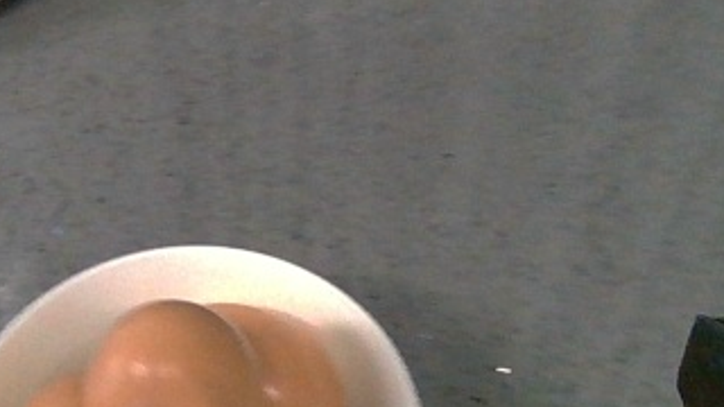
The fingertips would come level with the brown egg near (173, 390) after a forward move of 2.6 inches.
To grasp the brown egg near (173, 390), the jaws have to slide left.
